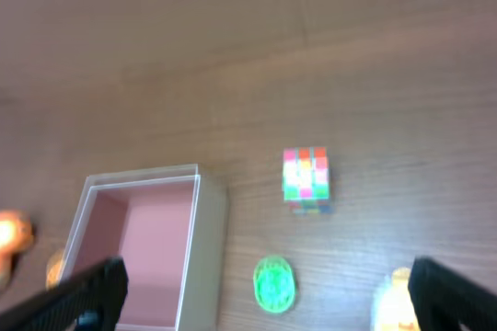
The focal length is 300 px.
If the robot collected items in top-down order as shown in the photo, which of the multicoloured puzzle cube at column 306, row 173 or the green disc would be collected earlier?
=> the multicoloured puzzle cube
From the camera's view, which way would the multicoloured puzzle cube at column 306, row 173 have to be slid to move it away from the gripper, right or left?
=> right
